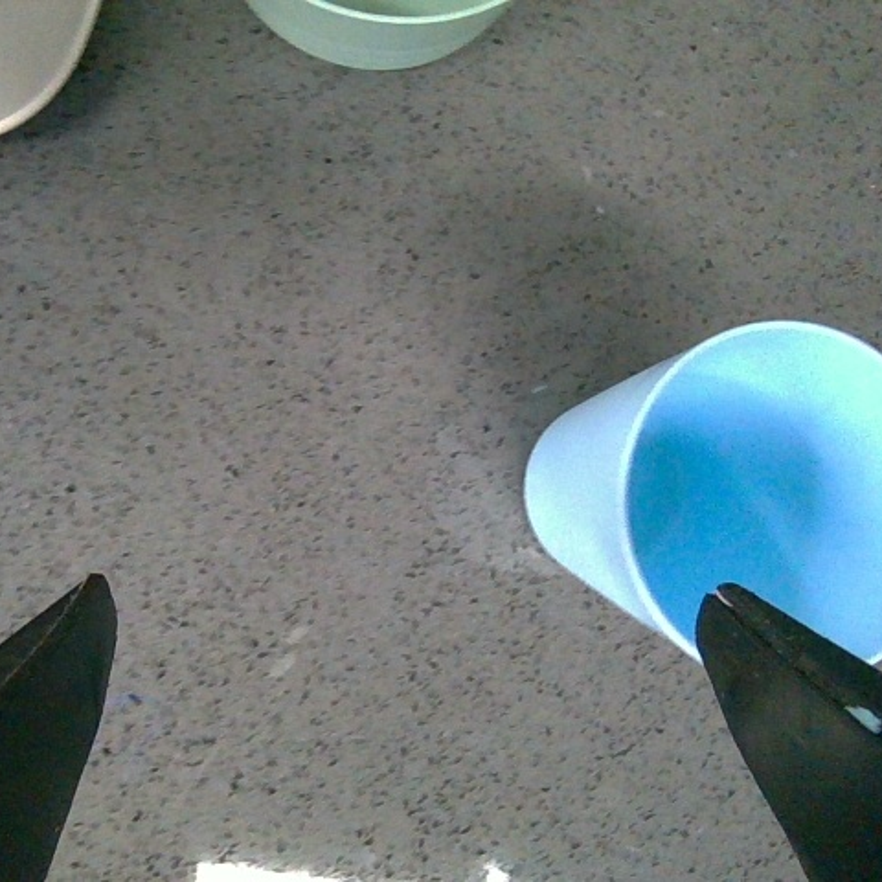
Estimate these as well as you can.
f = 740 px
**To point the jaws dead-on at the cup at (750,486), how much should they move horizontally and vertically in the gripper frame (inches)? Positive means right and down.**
+4.3, +1.7

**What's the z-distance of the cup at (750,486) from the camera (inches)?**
8.1

